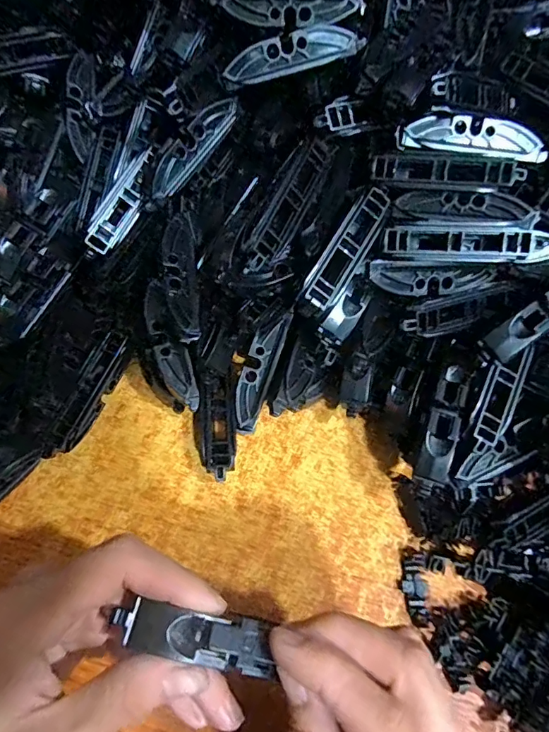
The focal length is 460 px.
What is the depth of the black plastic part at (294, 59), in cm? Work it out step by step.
Endpoints: (223, 75), (357, 34)
Actual size ~ 7.7 cm
Apparent size = sqrt((357 - 223)**2 + (75 - 34)**2) = 140 px
Depth = focal length * actual size / apparent size = 460 * 7.7 / 140 = 25.3 cm
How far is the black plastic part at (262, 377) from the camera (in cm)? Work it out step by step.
Endpoints: (284, 313), (241, 434)
Actual size ~ 7.7 cm
Apparent size = sqrt((284 - 241)**2 + (434 - 313)**2) = 128 px
Depth = focal length * actual size / apparent size = 460 * 7.7 / 128 = 27.7 cm
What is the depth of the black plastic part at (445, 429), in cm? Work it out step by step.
Endpoints: (460, 366), (427, 491)
Actual size ~ 6.6 cm
Apparent size = sqrt((460 - 427)**2 + (491 - 366)**2) = 129 px
Depth = focal length * actual size / apparent size = 460 * 6.6 / 129 = 23.5 cm
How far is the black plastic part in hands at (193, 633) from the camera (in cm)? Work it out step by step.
Endpoints: (108, 620), (270, 651)
Actual size ~ 5.7 cm
Apparent size = sqrt((270 - 108)**2 + (651 - 620)**2) = 165 px
Depth = focal length * actual size / apparent size = 460 * 5.7 / 165 = 15.9 cm
